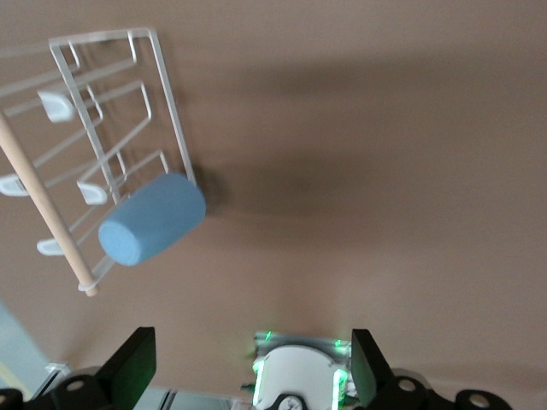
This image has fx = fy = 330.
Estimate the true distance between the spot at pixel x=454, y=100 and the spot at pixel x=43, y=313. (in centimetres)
87.3 cm
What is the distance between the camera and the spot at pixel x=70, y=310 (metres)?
0.701 m
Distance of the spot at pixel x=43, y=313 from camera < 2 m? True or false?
true
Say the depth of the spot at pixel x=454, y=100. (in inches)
13.6 in
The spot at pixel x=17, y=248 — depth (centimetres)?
61.6 cm
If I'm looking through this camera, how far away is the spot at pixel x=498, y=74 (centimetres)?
32.5 cm
